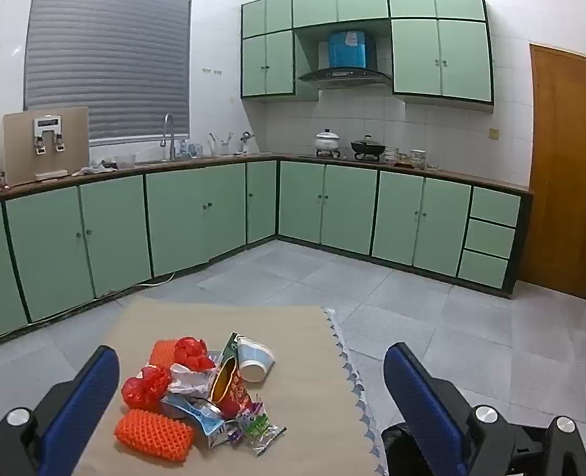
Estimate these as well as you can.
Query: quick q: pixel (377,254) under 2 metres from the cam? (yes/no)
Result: no
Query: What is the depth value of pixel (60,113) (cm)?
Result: approximately 144.4 centimetres
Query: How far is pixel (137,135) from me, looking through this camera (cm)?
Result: approximately 221.9 centimetres
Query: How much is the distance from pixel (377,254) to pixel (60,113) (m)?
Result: approximately 2.443 metres
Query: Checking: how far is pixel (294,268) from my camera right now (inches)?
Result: approximately 96.7 inches
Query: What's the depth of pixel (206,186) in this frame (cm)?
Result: approximately 224.7 centimetres
